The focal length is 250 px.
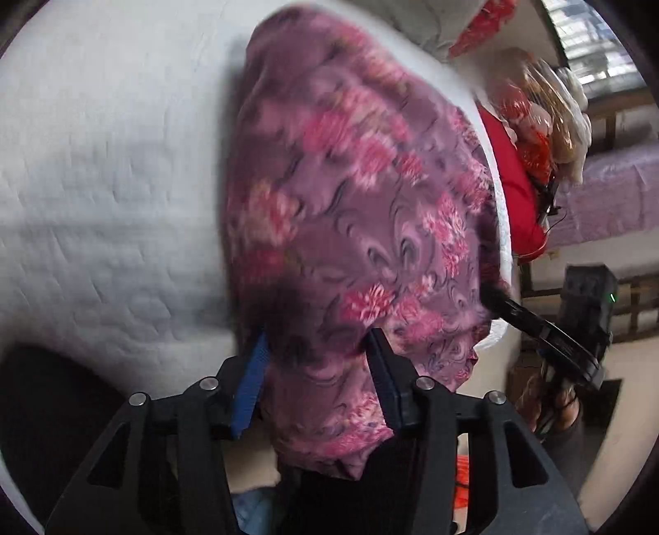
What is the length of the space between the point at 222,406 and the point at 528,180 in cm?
102.0

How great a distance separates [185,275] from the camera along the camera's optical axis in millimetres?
115

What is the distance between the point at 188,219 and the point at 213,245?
2.0 centimetres

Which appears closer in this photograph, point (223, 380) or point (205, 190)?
point (223, 380)

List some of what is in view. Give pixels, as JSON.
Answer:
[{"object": "white quilted bed", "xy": [103, 184]}]

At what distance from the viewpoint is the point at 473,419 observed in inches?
2.19

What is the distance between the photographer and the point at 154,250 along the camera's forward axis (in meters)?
0.108

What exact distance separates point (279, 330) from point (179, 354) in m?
0.055

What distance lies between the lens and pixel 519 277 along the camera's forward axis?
5.130ft

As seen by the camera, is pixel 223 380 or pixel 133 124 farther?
pixel 133 124

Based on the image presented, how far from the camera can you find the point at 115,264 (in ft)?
0.315

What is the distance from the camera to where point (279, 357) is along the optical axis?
11.4 centimetres

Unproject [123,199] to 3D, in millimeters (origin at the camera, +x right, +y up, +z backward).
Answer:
(-102, 36, -100)

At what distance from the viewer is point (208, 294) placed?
0.121m

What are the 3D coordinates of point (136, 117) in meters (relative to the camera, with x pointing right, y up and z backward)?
(-0.106, 0.089, -0.099)

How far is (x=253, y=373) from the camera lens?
3.42 inches

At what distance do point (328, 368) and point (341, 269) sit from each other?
46 millimetres
